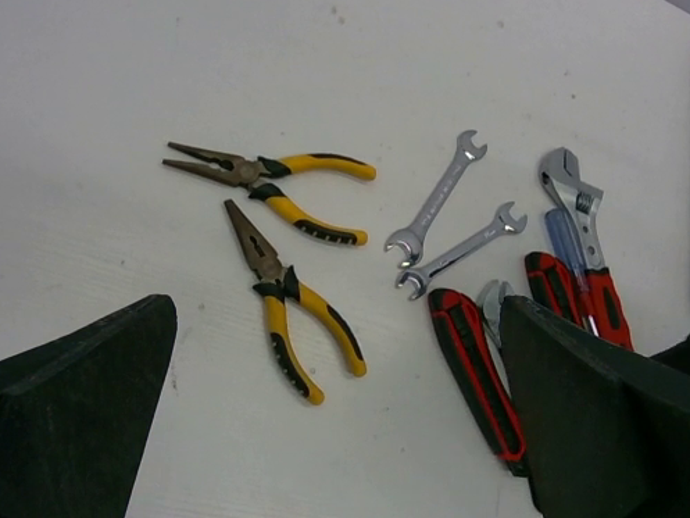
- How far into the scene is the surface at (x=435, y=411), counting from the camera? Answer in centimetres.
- 42.3 cm
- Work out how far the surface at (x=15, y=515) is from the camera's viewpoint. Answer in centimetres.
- 8.4 cm
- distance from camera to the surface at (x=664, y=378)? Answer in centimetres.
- 8.7 cm
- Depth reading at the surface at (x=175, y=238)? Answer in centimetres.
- 38.9 cm
